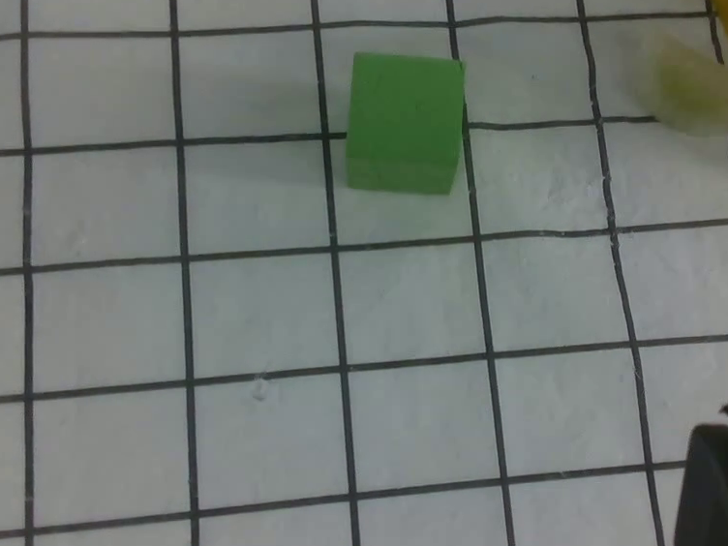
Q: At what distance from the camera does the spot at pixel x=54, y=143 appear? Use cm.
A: 29.3 centimeters
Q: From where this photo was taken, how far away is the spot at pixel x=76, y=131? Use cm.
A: 29.5 centimeters
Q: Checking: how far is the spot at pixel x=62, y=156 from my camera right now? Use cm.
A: 29.3 centimeters
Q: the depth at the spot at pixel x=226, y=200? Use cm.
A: 29.2 centimeters
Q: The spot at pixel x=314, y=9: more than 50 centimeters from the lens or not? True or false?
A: false
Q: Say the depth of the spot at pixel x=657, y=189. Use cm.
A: 30.1 centimeters
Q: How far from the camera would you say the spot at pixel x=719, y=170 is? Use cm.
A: 30.3 centimeters
